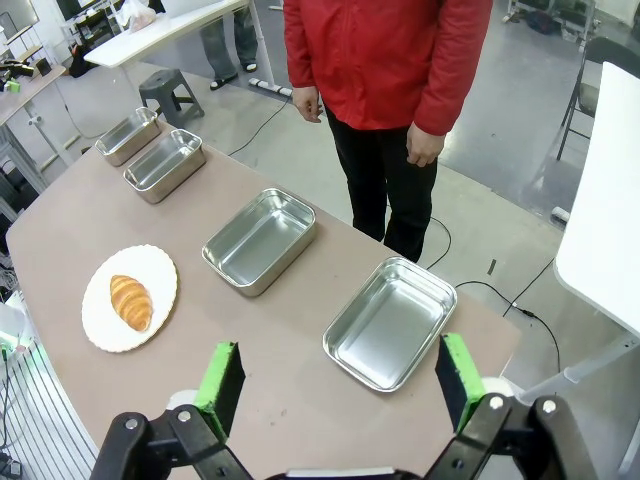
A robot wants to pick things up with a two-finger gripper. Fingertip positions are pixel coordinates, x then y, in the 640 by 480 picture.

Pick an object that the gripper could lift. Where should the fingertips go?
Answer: [[337, 303], [371, 318]]

